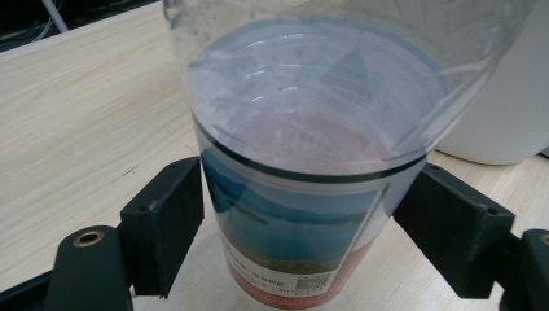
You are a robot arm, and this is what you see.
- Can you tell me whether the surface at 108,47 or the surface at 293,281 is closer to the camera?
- The surface at 293,281.
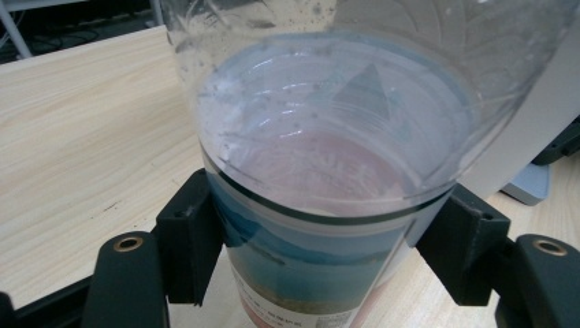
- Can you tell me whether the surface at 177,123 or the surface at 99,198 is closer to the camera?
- The surface at 99,198.
